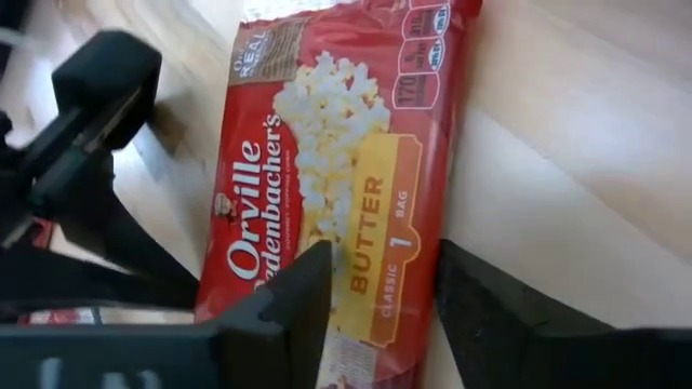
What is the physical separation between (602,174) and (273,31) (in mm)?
107

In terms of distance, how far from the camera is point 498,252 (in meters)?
0.091

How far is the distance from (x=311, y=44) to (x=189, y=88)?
103mm

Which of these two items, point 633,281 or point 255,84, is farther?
point 255,84

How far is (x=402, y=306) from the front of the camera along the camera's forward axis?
93mm

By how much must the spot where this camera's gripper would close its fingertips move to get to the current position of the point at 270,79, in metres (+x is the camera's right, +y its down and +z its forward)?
(-0.036, -0.057, 0.007)

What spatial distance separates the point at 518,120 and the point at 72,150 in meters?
0.166

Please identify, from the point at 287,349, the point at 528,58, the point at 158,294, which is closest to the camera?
the point at 287,349

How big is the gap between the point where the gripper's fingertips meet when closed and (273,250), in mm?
36

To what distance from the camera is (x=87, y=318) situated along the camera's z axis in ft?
0.750

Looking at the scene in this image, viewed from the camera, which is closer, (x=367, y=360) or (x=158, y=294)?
(x=367, y=360)

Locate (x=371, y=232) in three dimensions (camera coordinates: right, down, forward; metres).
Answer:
(0.007, 0.010, 0.096)

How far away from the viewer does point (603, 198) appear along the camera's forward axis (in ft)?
0.259

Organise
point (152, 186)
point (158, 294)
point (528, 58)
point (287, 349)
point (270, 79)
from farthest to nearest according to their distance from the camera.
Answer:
1. point (152, 186)
2. point (158, 294)
3. point (270, 79)
4. point (528, 58)
5. point (287, 349)

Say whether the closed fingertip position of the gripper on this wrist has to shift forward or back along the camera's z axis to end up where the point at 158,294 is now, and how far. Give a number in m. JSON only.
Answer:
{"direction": "forward", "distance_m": 0.043}

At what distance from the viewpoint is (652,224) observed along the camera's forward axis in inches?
2.91

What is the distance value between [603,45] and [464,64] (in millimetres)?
31

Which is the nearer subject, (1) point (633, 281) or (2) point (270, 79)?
(1) point (633, 281)

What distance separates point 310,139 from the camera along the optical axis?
0.351ft

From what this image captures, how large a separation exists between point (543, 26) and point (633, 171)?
1.64 inches

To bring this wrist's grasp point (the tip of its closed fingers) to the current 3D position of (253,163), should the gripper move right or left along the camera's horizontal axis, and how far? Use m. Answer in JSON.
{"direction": "left", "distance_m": 0.042}

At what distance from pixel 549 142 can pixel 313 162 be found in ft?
0.210

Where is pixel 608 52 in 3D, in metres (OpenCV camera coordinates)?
(0.061, -0.033, 0.080)

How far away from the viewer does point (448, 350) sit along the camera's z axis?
0.319ft

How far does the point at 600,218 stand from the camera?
0.079 meters

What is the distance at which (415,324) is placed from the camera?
0.301 feet

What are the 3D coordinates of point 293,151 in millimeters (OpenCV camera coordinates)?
(-17, -14, 110)
